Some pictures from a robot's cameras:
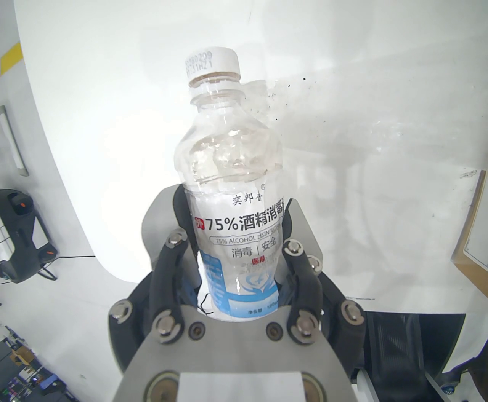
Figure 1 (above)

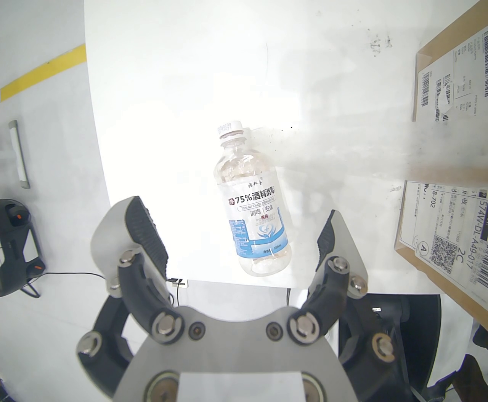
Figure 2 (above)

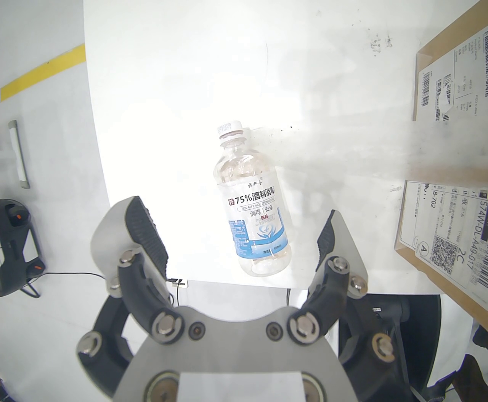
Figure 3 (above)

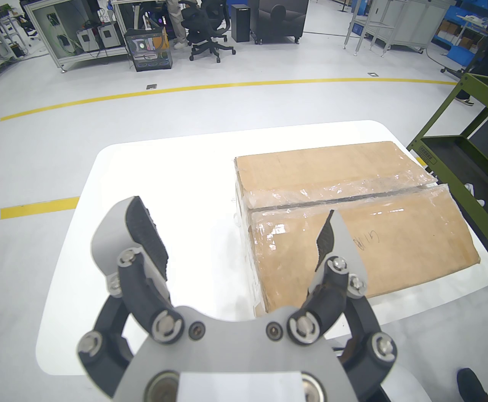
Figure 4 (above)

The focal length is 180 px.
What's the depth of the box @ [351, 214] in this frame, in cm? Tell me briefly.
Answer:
Around 24.5 cm.
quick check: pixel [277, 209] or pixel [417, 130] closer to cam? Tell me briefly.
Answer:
Pixel [277, 209] is nearer the lens.
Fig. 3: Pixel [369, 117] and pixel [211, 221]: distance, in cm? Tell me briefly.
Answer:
Just about 24.1 cm.
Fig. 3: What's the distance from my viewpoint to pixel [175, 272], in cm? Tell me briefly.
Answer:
It's roughly 31.1 cm from the lens.
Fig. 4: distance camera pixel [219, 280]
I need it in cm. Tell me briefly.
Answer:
Its depth is about 35.8 cm.
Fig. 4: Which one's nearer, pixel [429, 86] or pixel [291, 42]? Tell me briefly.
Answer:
Pixel [429, 86], by the look of it.
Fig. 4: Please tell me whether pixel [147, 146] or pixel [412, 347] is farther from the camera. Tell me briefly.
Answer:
The farther one is pixel [412, 347].
